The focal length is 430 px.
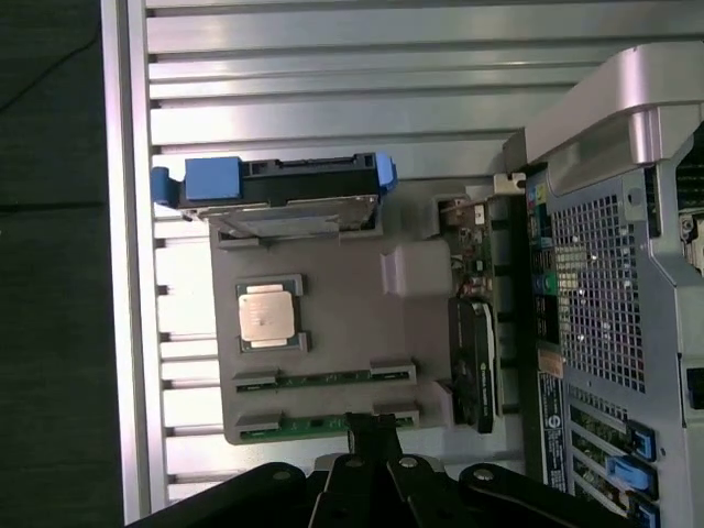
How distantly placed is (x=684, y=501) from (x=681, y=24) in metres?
0.396

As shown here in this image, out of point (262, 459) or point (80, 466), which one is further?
point (80, 466)

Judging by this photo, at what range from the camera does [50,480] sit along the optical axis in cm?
116.8

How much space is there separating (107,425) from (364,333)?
3.668 ft

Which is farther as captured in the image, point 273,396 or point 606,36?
point 606,36

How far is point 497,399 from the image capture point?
0.961ft

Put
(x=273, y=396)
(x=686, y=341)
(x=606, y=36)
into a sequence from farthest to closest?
(x=606, y=36), (x=273, y=396), (x=686, y=341)

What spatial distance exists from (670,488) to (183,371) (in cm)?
33.9

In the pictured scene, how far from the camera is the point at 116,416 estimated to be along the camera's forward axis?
3.841ft

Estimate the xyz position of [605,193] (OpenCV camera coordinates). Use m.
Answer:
(0.151, -0.045, 0.254)

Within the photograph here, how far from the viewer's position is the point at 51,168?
1.200 m

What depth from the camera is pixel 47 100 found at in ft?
3.972

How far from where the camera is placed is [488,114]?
0.377 meters

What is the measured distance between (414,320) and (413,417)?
0.077 meters

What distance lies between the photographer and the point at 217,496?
90mm

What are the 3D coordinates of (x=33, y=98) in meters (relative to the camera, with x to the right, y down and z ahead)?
(-0.898, -0.483, 1.211)

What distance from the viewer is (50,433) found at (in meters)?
1.170

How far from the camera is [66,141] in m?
1.204

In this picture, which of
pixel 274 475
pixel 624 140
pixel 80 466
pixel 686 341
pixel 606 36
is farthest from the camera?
pixel 80 466

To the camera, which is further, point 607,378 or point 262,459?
point 262,459

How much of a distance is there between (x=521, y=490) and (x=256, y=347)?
0.279 meters

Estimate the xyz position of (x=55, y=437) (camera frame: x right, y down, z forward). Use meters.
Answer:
(-0.808, 0.460, 1.170)

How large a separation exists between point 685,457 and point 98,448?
1345mm
